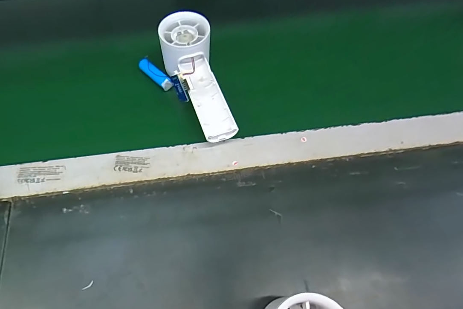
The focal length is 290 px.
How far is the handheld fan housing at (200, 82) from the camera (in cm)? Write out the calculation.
Edges: (178, 11), (214, 142)
True span ≈ 14.9 cm
Apparent span = √((214 − 178)² + (142 − 11)²) = 136 px
Distance = focal length × true span / apparent span = 290 × 14.9 / 136 = 31.8 cm
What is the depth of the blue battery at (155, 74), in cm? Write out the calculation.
Edges: (140, 60), (171, 88)
True span ≈ 5.0 cm
Apparent span = √((171 − 140)² + (88 − 60)²) = 42 px
Distance = focal length × true span / apparent span = 290 × 5.0 / 42 = 34.5 cm
